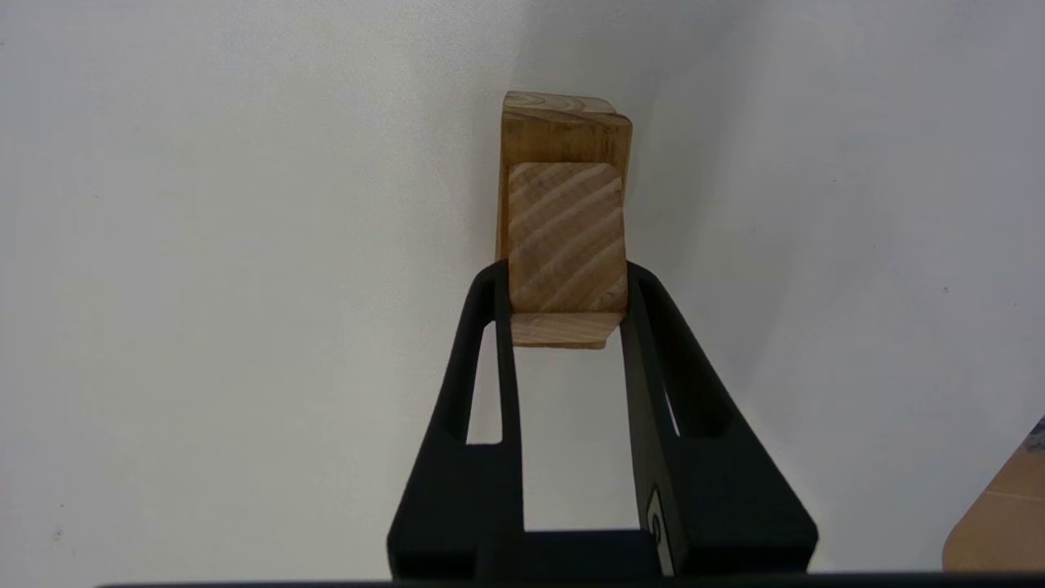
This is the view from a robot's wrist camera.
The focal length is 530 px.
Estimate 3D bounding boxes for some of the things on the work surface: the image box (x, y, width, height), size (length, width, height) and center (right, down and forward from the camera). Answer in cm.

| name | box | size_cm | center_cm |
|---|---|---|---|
| brown cardboard object | [496, 91, 135, 258] | [5.4, 2.9, 6.7] | [1.0, -2.3, 13.7] |

